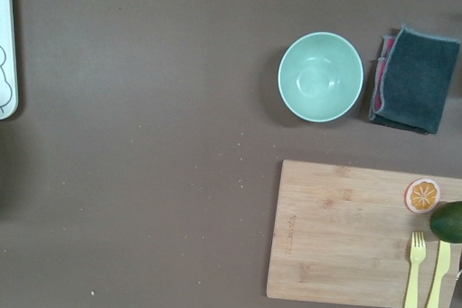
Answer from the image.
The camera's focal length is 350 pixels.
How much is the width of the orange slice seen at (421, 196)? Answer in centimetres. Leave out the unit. 5.8
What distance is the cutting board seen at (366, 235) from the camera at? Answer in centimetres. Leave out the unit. 58.2
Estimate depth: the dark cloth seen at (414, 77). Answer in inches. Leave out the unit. 20.6
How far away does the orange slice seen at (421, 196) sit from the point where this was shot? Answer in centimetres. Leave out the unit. 56.6
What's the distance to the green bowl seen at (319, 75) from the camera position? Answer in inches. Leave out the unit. 20.6
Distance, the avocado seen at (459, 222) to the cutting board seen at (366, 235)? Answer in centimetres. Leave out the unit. 13.8
